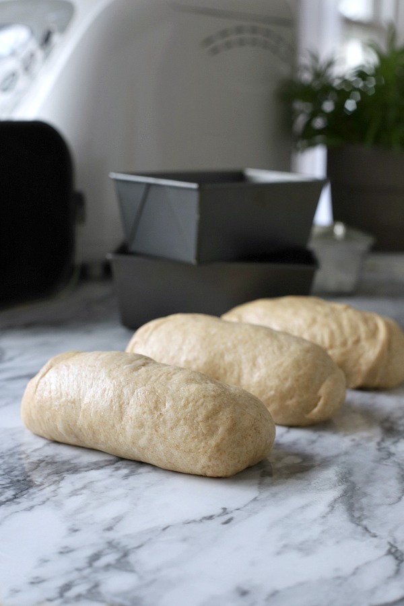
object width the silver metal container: 81 millimetres
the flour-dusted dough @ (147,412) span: 181 millimetres
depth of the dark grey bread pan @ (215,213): 991 millimetres
